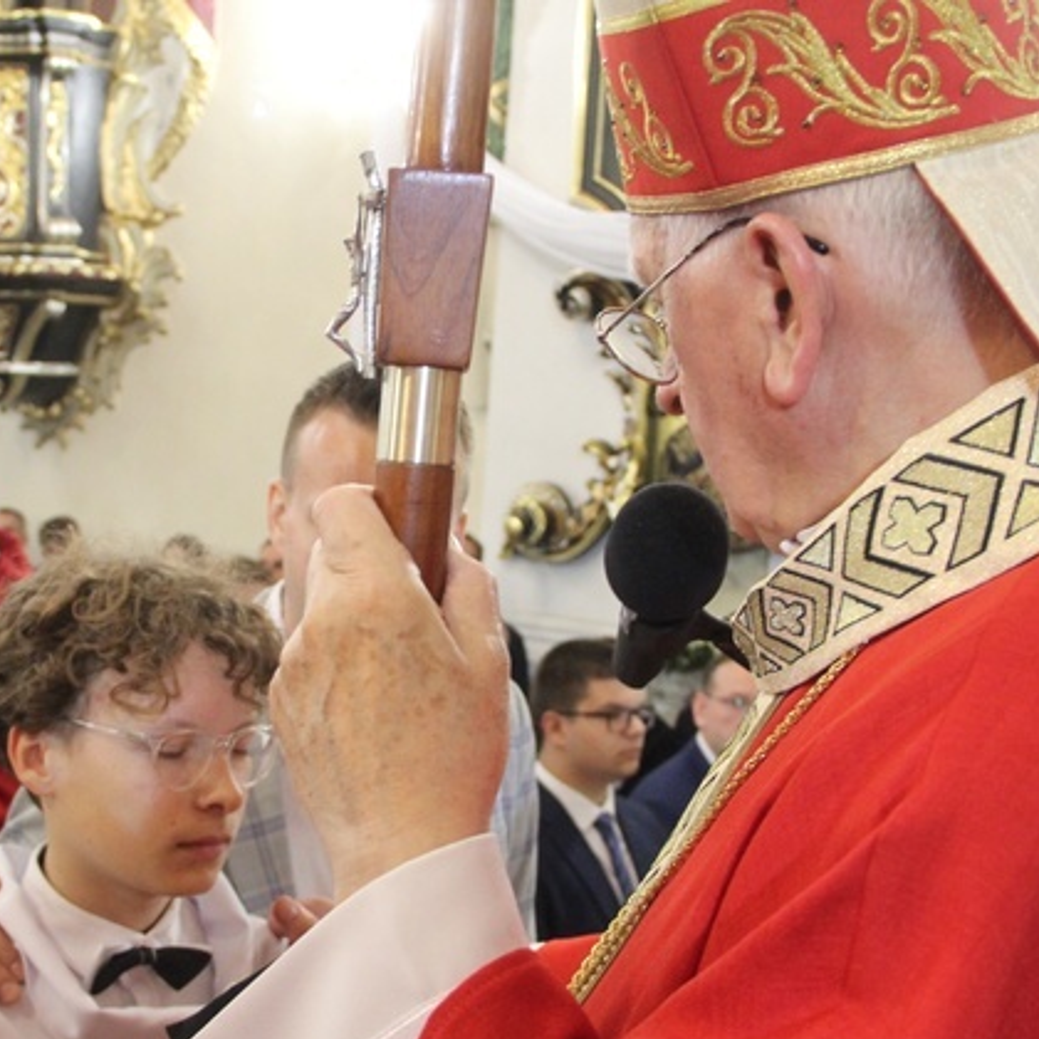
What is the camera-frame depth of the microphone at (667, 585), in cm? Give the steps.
Edge pixels: (638, 490), (665, 669)
Real size parallel to the image plane ~ 15.9 cm
Size in pixels = sqrt((665 - 638)**2 + (669 - 490)**2) = 181 px
Focal length ~ 2020 px
Distance from the camera = focal length * real size / size in pixels = 2020 * 15.9 / 181 = 177.4 cm
